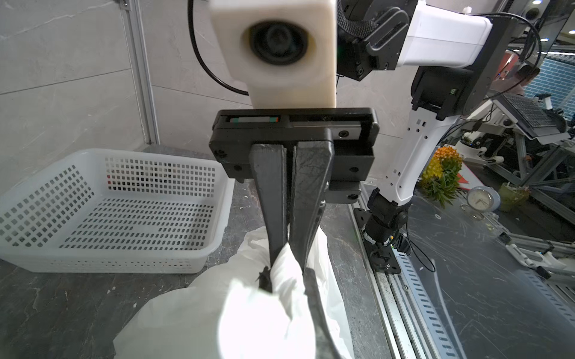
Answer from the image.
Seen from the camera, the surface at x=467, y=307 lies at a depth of 45 cm.
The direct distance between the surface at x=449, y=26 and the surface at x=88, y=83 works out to 76 cm.
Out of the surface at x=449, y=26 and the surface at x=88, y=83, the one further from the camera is the surface at x=88, y=83.
